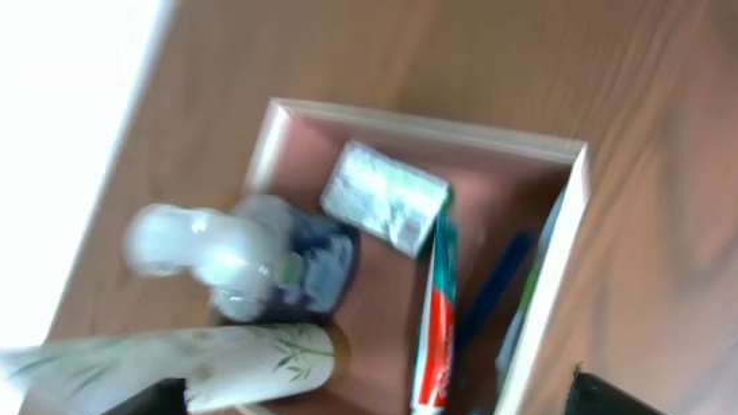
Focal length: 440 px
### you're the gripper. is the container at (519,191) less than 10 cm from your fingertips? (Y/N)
N

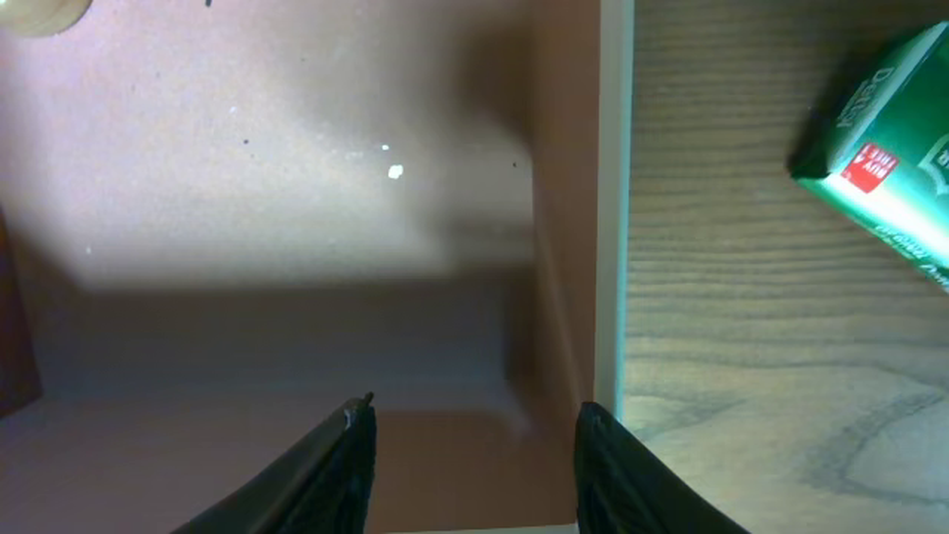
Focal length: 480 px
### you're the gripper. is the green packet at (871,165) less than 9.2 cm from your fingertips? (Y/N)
N

